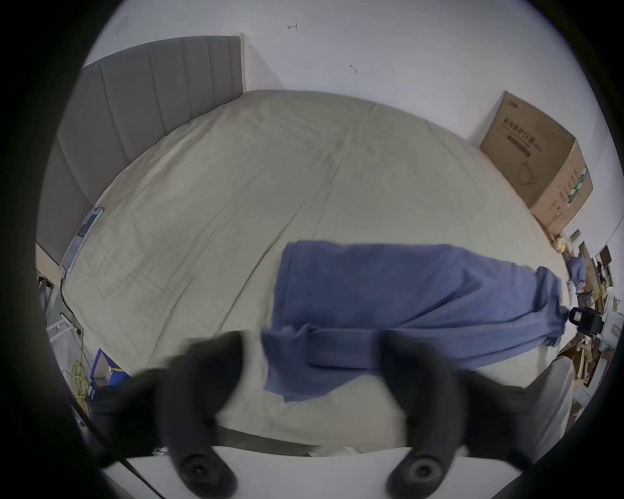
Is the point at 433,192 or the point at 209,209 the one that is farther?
the point at 433,192

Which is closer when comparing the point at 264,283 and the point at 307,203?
the point at 264,283

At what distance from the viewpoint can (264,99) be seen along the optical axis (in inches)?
22.58

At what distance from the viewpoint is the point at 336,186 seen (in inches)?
10.31

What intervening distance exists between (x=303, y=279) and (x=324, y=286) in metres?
0.02

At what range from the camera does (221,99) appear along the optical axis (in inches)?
22.83

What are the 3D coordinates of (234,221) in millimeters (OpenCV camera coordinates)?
(-96, -35, 211)

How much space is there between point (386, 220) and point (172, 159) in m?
0.43

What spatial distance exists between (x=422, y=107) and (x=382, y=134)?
27.54 inches

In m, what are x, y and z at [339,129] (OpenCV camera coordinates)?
(0.069, -0.308, 0.401)

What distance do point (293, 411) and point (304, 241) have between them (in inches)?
6.46

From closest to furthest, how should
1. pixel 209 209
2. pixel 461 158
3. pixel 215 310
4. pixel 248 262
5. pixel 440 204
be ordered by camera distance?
pixel 215 310 → pixel 248 262 → pixel 209 209 → pixel 440 204 → pixel 461 158

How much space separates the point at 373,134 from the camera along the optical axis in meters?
0.41

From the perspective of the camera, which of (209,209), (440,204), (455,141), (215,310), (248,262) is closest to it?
(215,310)

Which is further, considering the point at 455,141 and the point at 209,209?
the point at 455,141

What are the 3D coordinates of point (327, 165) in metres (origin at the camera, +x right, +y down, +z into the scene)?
(0.025, -0.144, 0.292)

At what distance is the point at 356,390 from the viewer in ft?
0.41

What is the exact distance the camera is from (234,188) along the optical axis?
244 mm

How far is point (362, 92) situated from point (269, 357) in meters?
1.15

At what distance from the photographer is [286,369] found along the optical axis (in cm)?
12.8

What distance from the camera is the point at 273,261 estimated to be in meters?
0.19

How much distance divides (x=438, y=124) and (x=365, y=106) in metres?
0.54

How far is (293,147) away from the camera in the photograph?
0.32 m
